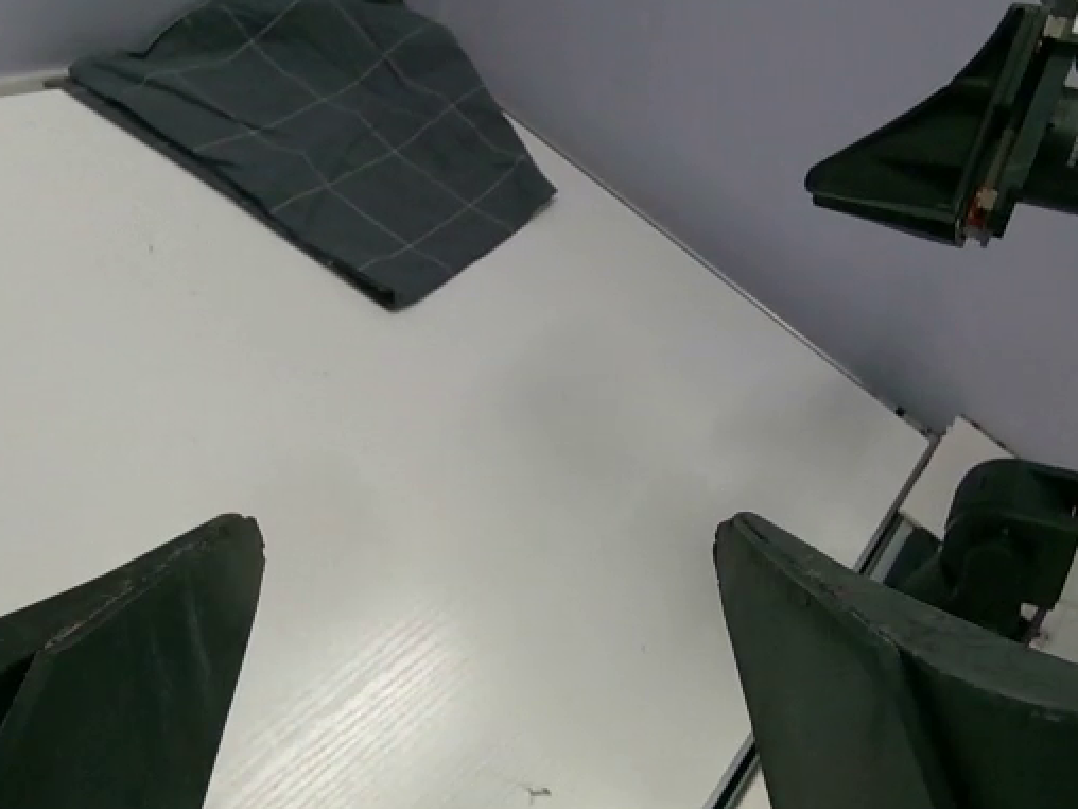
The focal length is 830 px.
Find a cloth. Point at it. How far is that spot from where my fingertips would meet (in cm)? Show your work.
Where the fingertips would meet: pixel (486, 518), depth ≈ 14.9 cm
Cloth: pixel (340, 113), depth ≈ 74.9 cm
Forward = object depth - fingertip depth = 74.9 - 14.9 = 60.0 cm
Right of the fingertips ≈ -15.6 cm
Down from the fingertips ≈ -30.1 cm
Distance = √(forward² + right² + down²) = √(60.0² + (-15.6)² + (-30.1)²) = 68.9 cm
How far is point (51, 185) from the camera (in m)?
0.571
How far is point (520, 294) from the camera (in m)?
0.682
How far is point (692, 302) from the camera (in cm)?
76.7
